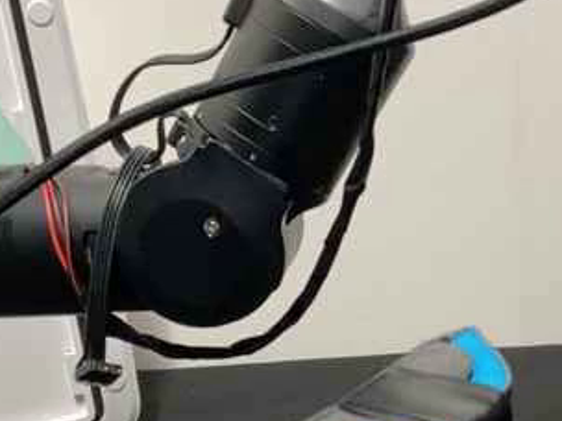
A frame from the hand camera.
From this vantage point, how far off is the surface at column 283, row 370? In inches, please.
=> approximately 28.8 in
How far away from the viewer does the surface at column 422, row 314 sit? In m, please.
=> approximately 0.726 m
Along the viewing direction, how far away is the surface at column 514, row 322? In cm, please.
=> approximately 72.3 cm
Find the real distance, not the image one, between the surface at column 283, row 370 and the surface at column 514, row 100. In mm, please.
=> approximately 307 mm
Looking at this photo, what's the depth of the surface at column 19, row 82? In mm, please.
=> approximately 555 mm
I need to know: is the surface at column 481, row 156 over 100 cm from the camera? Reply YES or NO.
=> NO
